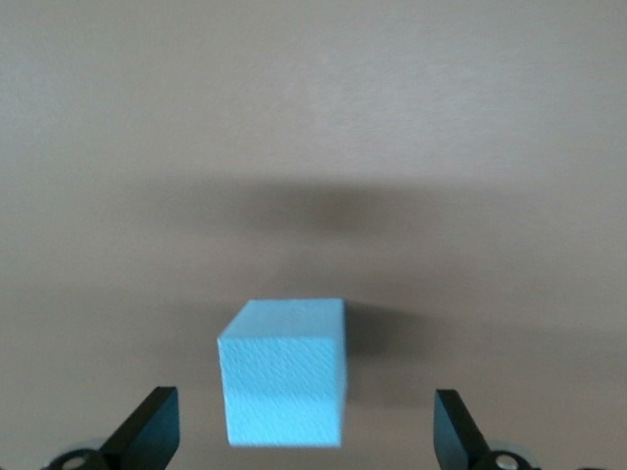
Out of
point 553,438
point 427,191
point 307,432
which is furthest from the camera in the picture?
point 553,438

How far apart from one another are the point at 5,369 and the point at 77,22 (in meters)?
0.245

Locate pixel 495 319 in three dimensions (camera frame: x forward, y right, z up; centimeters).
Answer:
(26.9, 11.5, -5.3)

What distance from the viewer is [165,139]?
0.896 ft

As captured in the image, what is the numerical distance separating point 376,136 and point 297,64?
2.44 inches

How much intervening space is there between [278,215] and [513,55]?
0.541 ft

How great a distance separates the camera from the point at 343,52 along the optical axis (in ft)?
0.816

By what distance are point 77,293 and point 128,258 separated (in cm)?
4.6

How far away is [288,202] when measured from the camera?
0.889 ft

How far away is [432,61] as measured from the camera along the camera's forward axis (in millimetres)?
244

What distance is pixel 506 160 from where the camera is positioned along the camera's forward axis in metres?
0.249

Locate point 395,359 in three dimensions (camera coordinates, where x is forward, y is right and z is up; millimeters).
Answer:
(283, 54, -82)

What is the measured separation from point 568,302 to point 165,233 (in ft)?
0.847

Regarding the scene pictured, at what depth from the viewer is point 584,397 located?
27.1cm

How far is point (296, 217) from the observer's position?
0.272 metres

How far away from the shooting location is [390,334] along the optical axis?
280 mm

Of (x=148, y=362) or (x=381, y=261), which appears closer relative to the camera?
(x=381, y=261)

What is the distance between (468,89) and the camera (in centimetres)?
24.4

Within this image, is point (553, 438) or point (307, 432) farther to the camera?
point (553, 438)

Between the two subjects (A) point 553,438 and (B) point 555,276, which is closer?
(B) point 555,276

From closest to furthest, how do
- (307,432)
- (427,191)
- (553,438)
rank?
(307,432)
(427,191)
(553,438)

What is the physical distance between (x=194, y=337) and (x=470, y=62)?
0.245 m

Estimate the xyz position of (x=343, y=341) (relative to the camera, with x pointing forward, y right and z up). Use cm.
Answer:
(27.0, 1.9, -6.6)
